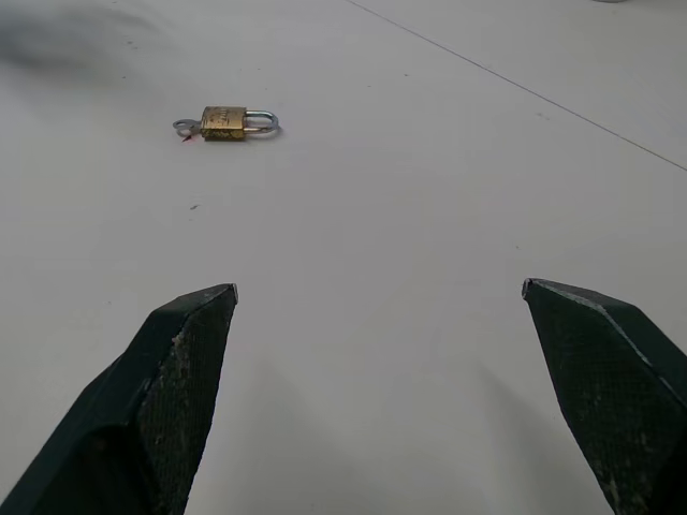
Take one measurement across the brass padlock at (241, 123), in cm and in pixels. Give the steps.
Physical size ≈ 6.1 cm
Endpoints: (174, 123), (278, 123)
Size in pixels = 278 - 174 = 104 px
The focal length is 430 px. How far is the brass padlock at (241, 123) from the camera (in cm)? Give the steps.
Depth = focal length × physical size / size in pixels = 430 × 6.1 / 104 = 25.2 cm
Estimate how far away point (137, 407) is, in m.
0.06
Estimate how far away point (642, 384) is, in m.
0.06
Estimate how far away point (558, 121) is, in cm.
27.5
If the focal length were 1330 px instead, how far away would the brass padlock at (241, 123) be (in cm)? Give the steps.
Depth = focal length × physical size / size in pixels = 1330 × 6.1 / 104 = 78.0 cm
